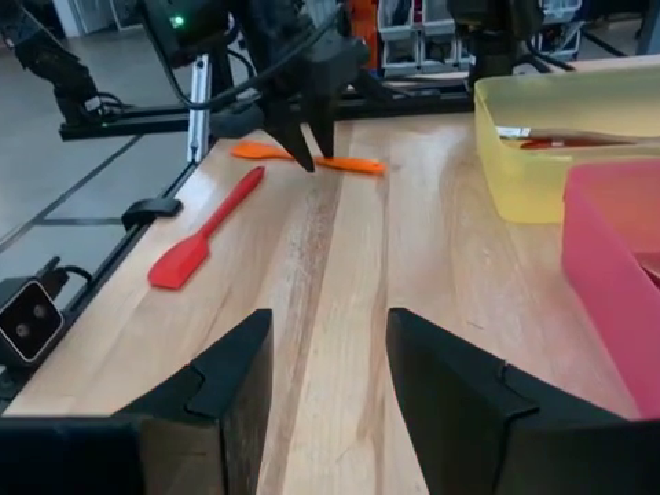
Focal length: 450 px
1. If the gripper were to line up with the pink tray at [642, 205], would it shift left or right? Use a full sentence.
With the gripper as reference, the pink tray at [642, 205] sits to the right.
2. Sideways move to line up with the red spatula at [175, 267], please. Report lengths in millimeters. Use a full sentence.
The off-center distance of the red spatula at [175, 267] from the gripper centerline is 102 mm to the left.
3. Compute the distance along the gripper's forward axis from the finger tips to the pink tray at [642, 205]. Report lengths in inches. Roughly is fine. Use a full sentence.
In the pointing direction, the distance still to close between the jaws and the pink tray at [642, 205] is 7 in.
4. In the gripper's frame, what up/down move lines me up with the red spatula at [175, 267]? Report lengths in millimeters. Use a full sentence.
In the gripper frame, the vertical correction needed to align with the red spatula at [175, 267] is 87 mm down.
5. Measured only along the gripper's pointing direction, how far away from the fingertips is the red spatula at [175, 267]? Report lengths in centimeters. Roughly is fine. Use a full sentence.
The fingertips would draw even with the red spatula at [175, 267] after a forward move of 24 cm.
